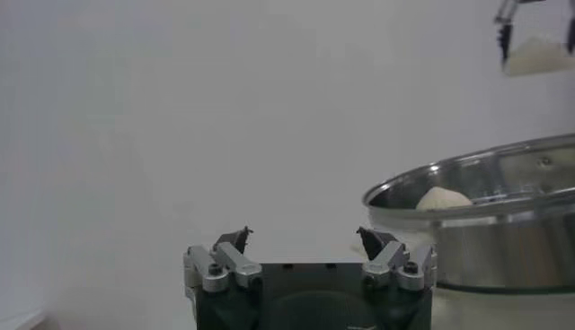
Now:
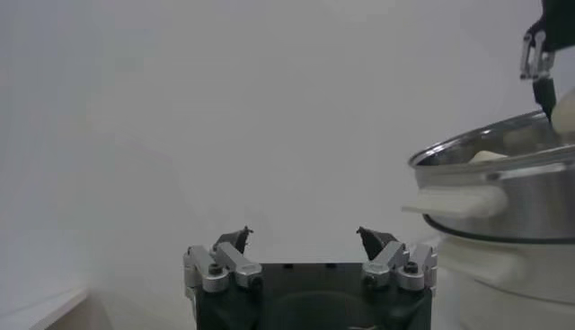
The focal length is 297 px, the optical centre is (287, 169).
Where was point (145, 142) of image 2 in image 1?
[115, 160]
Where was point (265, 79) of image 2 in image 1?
[240, 101]
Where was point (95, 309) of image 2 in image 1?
out of view
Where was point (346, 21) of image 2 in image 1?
[322, 48]
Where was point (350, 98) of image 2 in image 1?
[324, 122]
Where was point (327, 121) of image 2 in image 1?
[300, 145]
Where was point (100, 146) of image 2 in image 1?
[67, 163]
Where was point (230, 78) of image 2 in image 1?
[205, 99]
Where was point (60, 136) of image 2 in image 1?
[25, 152]
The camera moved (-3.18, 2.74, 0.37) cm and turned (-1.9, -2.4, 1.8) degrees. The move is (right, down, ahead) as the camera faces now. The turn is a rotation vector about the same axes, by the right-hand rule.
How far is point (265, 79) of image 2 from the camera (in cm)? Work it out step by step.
Match in image 1: (240, 101)
Lens distortion: small
With the camera's turn undone = (240, 101) rotated by (1.9, 2.4, -1.8) degrees = (250, 92)
Parallax in x = 250 - 265 = -15 px
Pixels from centre = 250 - 287 = -37 px
Depth = (focal length × move right - pixels from centre × move ahead) / parallax = (297 × (-3.18) - (-37) × 0.37) / (-15) = (-944.46 - (-13.69)) / (-15) = -930.77 / (-15) = 62.1 cm
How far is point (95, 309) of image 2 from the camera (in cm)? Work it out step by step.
Match in image 1: out of view, so can't triangulate
Depth ≈ 60.5 cm
